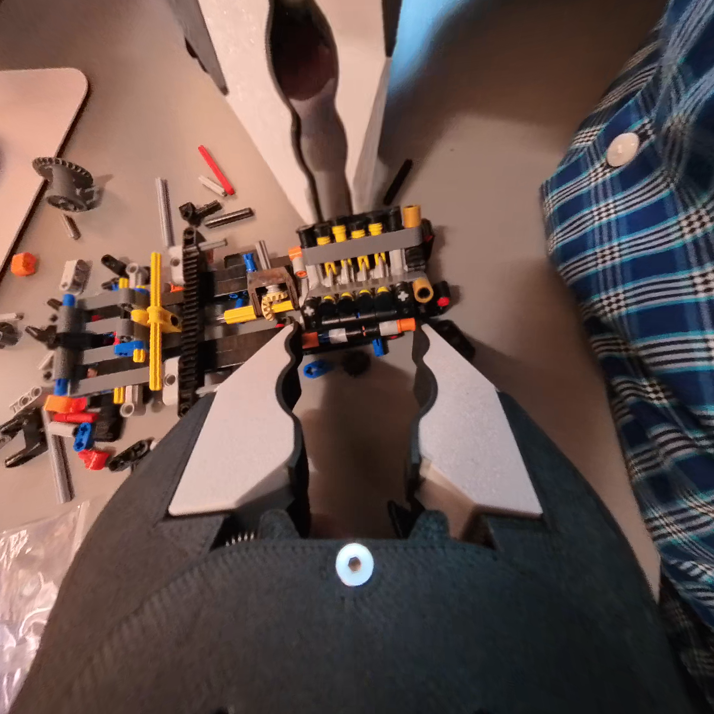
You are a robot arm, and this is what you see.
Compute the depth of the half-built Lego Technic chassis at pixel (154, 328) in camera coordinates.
roughly 0.143 metres
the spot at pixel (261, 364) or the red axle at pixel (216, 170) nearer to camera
the spot at pixel (261, 364)
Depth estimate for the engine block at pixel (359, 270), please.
roughly 0.142 metres
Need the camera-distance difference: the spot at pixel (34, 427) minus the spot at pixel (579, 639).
roughly 0.123 metres
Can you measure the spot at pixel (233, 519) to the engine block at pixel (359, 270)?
roughly 0.113 metres
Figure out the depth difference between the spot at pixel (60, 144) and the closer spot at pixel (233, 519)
roughly 0.165 metres
